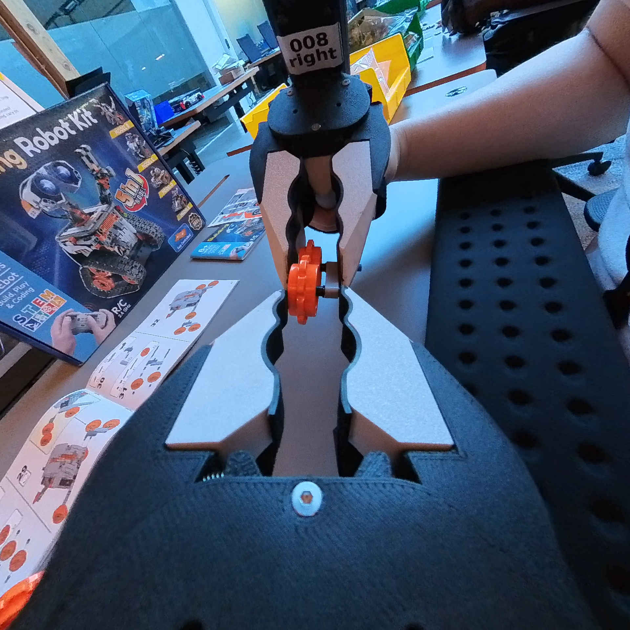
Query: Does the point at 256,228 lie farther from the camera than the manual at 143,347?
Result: yep
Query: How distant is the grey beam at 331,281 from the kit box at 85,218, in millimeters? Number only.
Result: 380
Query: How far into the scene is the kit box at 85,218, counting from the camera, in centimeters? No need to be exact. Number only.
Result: 35
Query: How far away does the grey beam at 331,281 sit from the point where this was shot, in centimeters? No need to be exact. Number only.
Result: 15
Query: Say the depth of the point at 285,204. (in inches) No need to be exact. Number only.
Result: 7
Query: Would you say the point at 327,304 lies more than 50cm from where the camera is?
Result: nope
